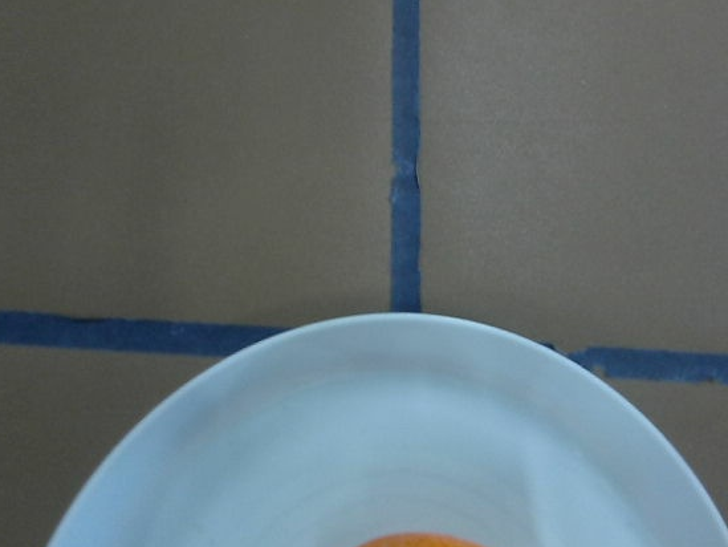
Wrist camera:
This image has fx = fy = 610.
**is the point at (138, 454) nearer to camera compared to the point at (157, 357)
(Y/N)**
Y.

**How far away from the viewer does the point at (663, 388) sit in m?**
0.191 m.

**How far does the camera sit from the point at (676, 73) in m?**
0.226 m.

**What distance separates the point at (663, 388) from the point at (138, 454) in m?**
0.156 m.

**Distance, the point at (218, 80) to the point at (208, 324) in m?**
0.084 m.

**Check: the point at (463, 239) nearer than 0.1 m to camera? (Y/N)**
N.

